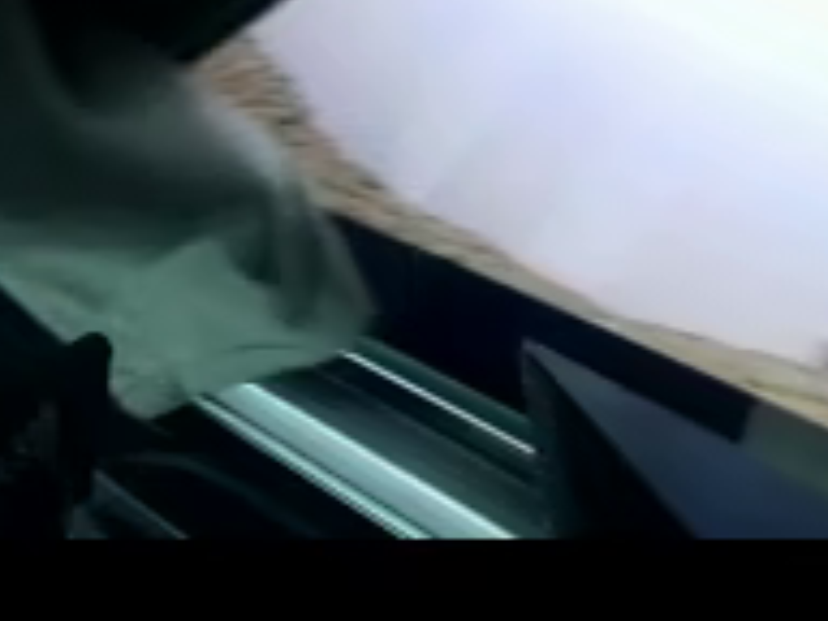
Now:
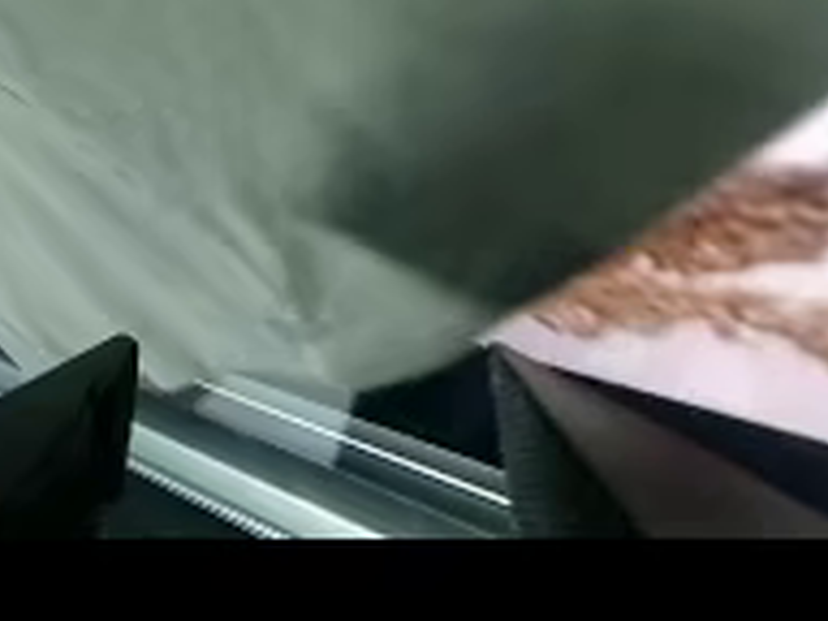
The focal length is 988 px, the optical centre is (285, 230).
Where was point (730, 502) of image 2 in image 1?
on the gripper
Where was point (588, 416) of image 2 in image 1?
on the gripper
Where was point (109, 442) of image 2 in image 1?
on the gripper
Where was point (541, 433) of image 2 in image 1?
on the gripper
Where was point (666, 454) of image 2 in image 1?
on the gripper
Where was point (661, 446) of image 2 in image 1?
on the gripper
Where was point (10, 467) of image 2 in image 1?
on the gripper
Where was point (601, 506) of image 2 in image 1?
on the gripper
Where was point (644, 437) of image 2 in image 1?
on the gripper
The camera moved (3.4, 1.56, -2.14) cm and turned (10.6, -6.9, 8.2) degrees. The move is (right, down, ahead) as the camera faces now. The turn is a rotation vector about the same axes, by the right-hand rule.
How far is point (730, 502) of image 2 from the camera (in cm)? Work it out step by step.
Same point in image 1: it moves with the camera, so can't triangulate
Depth by eye ≈ 10.6 cm
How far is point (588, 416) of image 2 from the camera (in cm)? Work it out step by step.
Same point in image 1: it moves with the camera, so can't triangulate
Depth by eye ≈ 13.1 cm
